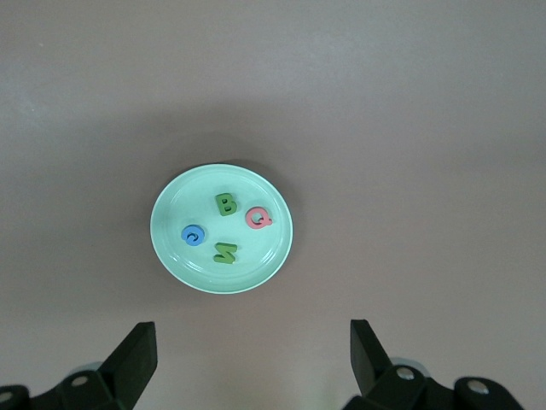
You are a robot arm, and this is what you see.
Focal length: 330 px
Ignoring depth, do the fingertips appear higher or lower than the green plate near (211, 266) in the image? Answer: lower
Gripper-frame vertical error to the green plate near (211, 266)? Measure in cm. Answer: 7.2 cm down
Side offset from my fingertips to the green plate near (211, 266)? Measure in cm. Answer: 8.3 cm to the left
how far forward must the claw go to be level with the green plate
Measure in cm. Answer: 33.5 cm
